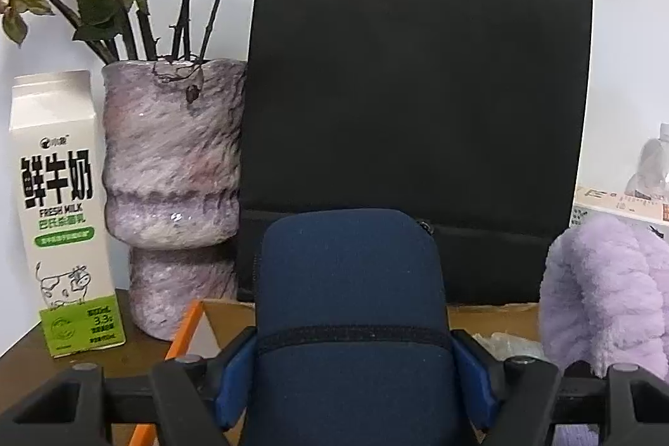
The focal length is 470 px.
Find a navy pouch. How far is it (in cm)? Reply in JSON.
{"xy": [350, 281], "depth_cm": 14.8}
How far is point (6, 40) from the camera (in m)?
0.429
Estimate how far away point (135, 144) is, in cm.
33.0
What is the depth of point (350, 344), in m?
0.130
